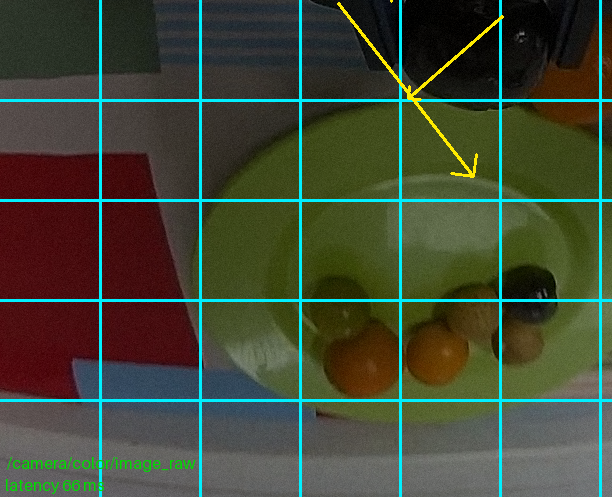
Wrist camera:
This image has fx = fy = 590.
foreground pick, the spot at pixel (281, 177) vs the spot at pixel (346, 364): The spot at pixel (281, 177).
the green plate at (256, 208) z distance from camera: 23.6 centimeters.
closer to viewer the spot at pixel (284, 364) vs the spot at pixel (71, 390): The spot at pixel (284, 364).
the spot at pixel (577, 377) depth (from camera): 32.7 centimeters.
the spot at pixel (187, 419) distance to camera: 36.0 centimeters.
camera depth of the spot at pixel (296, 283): 27.9 centimeters.
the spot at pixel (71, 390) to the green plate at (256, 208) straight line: 21.7 centimeters.
